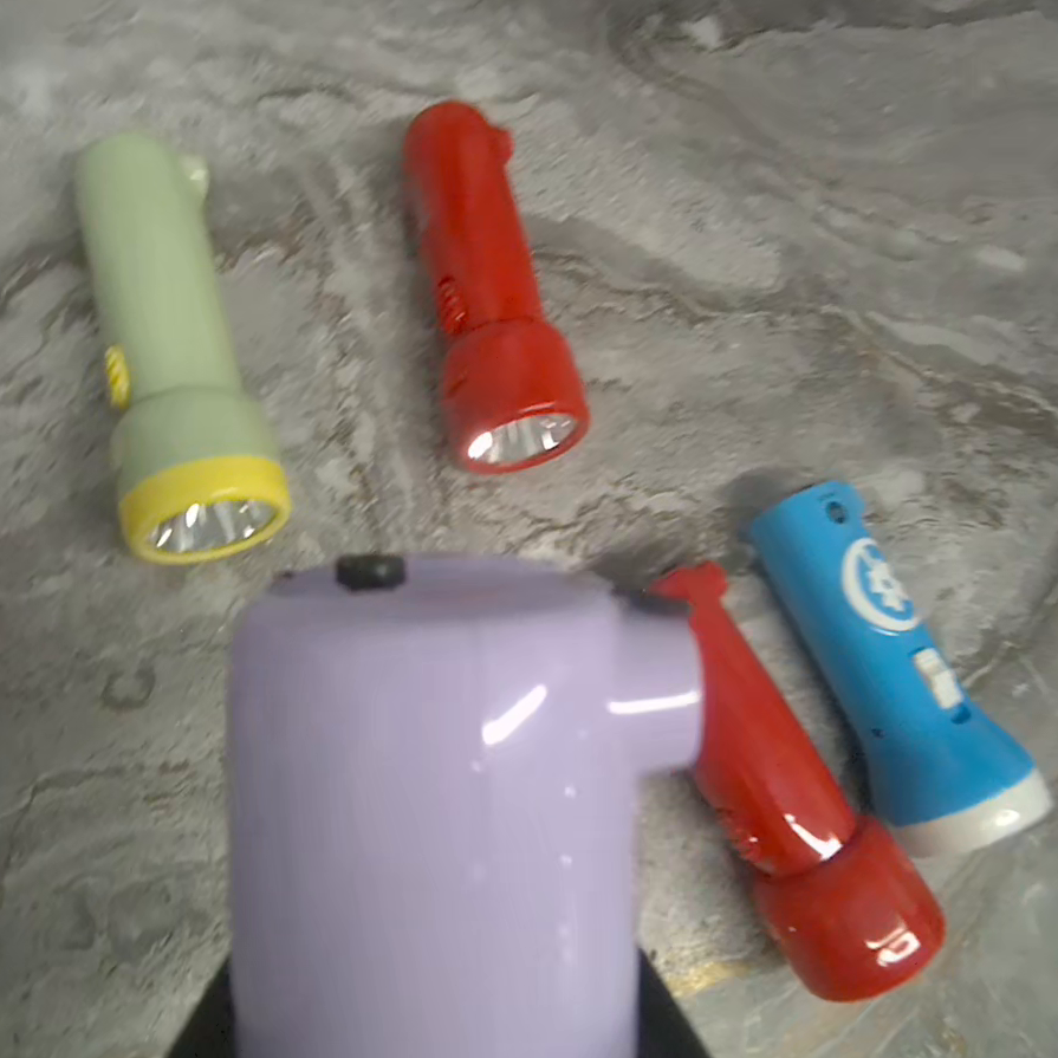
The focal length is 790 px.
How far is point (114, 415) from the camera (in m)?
0.246
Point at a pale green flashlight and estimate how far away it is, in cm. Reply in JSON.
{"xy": [195, 453], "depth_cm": 20.6}
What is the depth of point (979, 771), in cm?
24.2
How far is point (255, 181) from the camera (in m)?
0.285
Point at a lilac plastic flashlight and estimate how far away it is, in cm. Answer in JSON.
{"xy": [455, 700], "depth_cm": 6.2}
